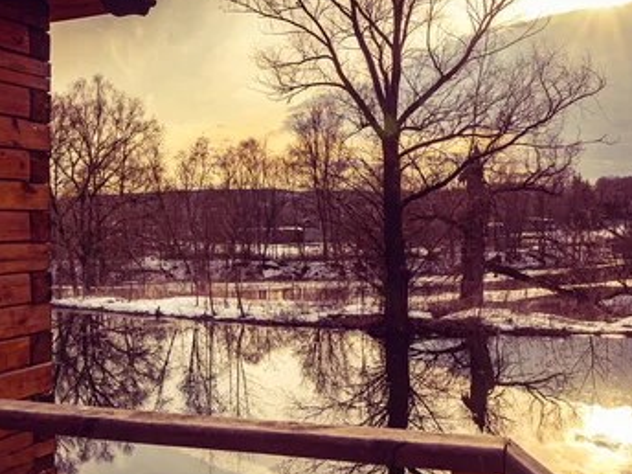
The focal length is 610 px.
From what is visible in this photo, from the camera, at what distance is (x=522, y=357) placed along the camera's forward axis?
15165 mm

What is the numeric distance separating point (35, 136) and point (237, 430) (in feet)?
12.8

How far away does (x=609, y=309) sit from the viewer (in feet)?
66.0

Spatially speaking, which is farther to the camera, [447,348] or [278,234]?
[278,234]

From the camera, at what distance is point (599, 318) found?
1920 centimetres

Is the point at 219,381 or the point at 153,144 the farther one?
the point at 153,144

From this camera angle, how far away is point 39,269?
461 centimetres

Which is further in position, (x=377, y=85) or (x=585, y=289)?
(x=585, y=289)

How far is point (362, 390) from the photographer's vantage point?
12349mm

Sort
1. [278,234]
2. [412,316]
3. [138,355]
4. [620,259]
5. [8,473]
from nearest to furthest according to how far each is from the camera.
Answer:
[8,473]
[138,355]
[412,316]
[620,259]
[278,234]

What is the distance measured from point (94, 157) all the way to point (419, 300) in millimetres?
23721

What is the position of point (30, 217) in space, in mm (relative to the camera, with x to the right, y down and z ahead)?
(-2204, -147, 4536)

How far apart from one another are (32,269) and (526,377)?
1131cm

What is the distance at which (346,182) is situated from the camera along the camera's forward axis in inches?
697

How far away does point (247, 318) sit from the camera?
20538mm

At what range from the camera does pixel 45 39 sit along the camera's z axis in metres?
4.59

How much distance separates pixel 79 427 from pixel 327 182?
19.5m

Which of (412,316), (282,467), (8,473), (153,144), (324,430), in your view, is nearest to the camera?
(324,430)

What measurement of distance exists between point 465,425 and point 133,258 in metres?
33.0

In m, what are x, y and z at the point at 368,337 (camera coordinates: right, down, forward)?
(1.41, 2.79, 17.49)

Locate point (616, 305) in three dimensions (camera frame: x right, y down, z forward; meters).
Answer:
(9.76, 2.24, 21.36)

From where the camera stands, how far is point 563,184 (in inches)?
753

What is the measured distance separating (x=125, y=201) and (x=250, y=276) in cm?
956
